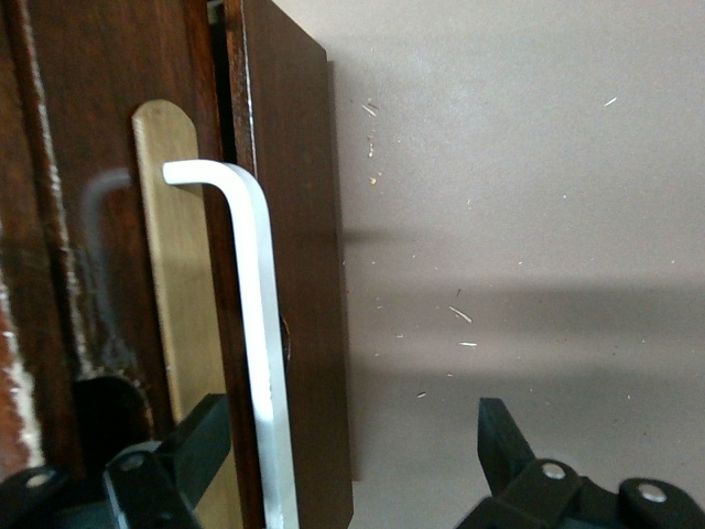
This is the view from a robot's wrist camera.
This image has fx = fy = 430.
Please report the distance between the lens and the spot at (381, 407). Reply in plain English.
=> Close to 30.4 cm.
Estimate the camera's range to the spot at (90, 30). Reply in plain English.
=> Looks like 12.0 cm.
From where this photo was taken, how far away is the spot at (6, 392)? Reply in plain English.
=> Maybe 10.5 cm.
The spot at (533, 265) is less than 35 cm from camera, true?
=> Yes.
